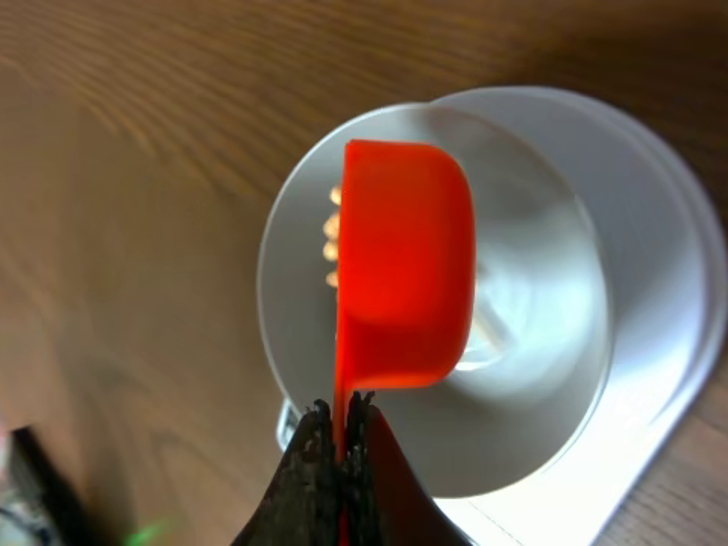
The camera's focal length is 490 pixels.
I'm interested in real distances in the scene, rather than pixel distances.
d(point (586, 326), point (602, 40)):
111 millimeters
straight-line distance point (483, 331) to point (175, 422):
287 millimeters
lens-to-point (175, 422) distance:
372 millimeters
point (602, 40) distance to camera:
189 millimeters
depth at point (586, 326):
155 millimeters
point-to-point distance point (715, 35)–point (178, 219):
312 millimeters
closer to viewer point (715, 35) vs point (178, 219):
Point (715, 35)
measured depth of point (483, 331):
177 millimeters
